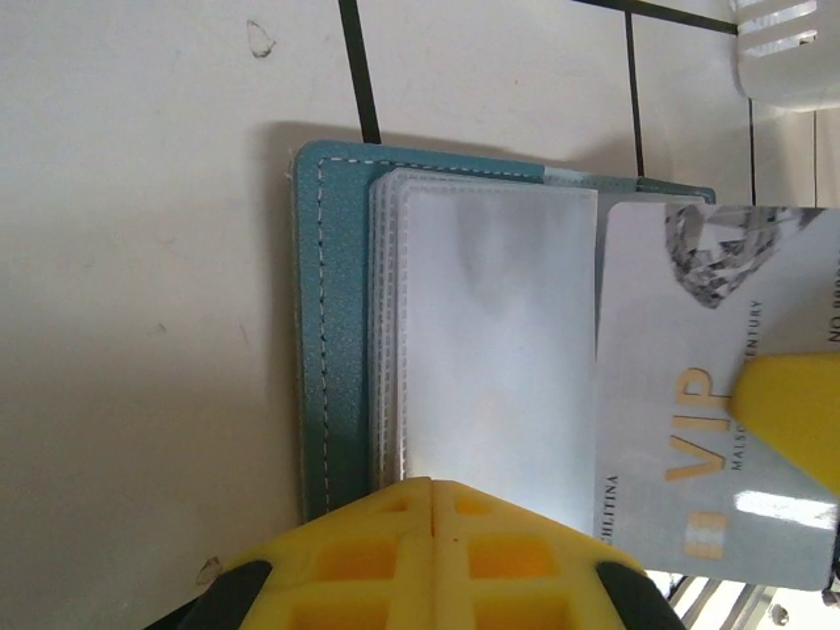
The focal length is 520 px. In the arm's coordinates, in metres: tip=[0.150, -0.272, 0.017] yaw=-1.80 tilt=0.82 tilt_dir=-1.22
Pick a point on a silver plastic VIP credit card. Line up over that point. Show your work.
Silver plastic VIP credit card: at (683, 394)
Spot straight below the gripper: (389, 490)
Offset right in the picture ≈ 0.061 m
Offset up in the picture ≈ 0.014 m
Picture right, in the arm's axes = (cos(yaw), sin(yaw)) = (cos(-1.80), sin(-1.80)) = (-0.227, -0.974)
Picture up, in the arm's axes = (-sin(yaw), cos(yaw)) = (0.974, -0.227)
Move = offset right · picture right + offset up · picture up = 0.061 · (-0.227, -0.974) + 0.014 · (0.974, -0.227) = (0.000, -0.063) m
Goal = tip + move = (0.150, -0.272) + (0.000, -0.063) = (0.150, -0.335) m
Distance to move = √(0.000² + (-0.063)²) = 0.063 m
Already lined up (within 0.02 m)? 0.063 ≥ 0.02, so no
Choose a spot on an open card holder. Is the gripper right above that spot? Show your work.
Open card holder: at (328, 328)
Spot straight below the gripper: (389, 490)
Offset right in the picture ≈ -0.017 m
Offset up in the picture ≈ 0.032 m
Picture right, in the arm's axes = (cos(yaw), sin(yaw)) = (cos(-1.80), sin(-1.80)) = (-0.227, -0.974)
Picture up, in the arm's axes = (-sin(yaw), cos(yaw)) = (0.974, -0.227)
Move = offset right · picture right + offset up · picture up = -0.017 · (-0.227, -0.974) + 0.032 · (0.974, -0.227) = (0.035, 0.009) m
Goal = tip + move = (0.150, -0.272) + (0.035, 0.009) = (0.185, -0.263) m
Distance to move = √(0.035² + 0.009²) = 0.036 m
Lined up (within 0.02 m)? 0.036 ≥ 0.02, so no
